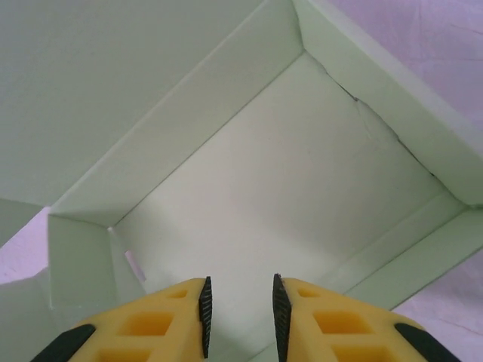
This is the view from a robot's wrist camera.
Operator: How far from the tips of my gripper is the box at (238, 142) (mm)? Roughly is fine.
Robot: 85 millimetres
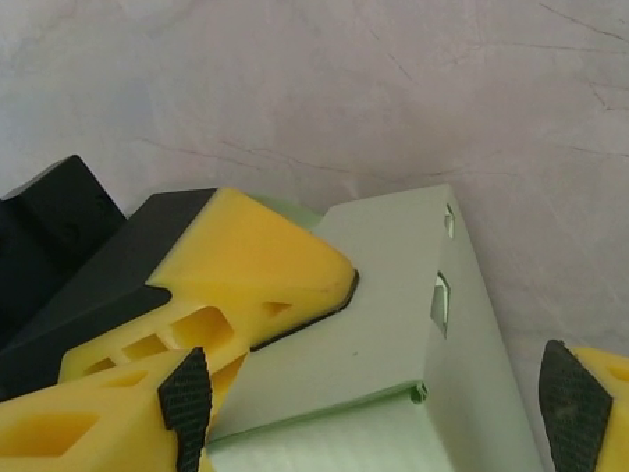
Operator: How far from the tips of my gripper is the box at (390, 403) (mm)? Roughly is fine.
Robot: 13 millimetres
